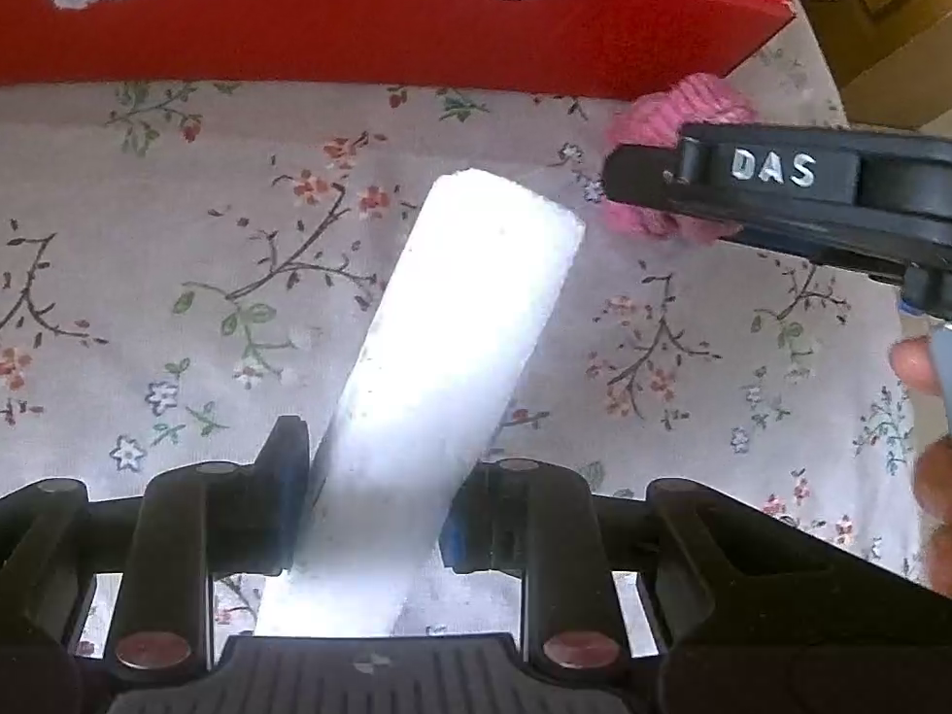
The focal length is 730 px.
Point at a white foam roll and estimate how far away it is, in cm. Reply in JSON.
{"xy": [478, 276], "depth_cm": 10.3}
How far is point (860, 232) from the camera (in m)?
0.11
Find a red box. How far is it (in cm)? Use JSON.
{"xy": [278, 4], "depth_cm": 18.2}
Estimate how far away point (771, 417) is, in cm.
23.8
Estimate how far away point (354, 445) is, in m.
0.11
